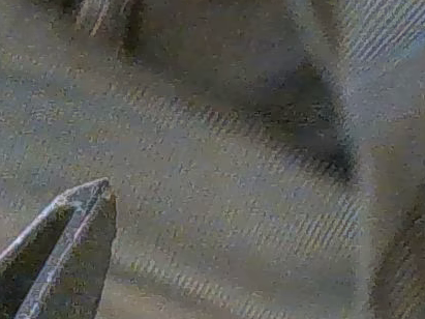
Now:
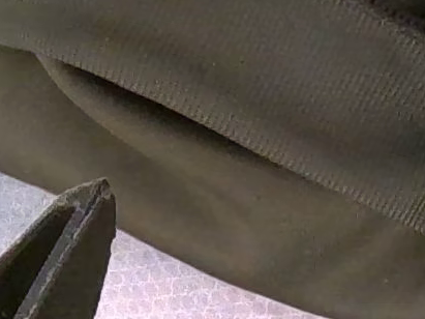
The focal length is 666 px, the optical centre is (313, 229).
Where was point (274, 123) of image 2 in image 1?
[216, 271]
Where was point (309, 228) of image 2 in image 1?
out of view
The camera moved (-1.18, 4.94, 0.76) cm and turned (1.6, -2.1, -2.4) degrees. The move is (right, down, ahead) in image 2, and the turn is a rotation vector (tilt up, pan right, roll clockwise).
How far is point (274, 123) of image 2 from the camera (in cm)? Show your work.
In image 1: (216, 271)
Lens distortion: small
Without the rotation = (216, 271) rotated by (-1.6, 2.1, 2.4) degrees = (239, 286)
Disparity in y = 286 − 123 = 163 px
Pixels from centre = 286 − 229 = 57 px
Depth = (focal length × move down − pixels from centre × move ahead) ÷ disparity = (666 × 4.94 − 57 × 0.76) ÷ 163 = (3290.04 − 43.32) ÷ 163 = 3246.72 ÷ 163 = 19.9 cm
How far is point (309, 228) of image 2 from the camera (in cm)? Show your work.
In image 1: out of view, so can't triangulate
Estimated depth ≈ 22.3 cm
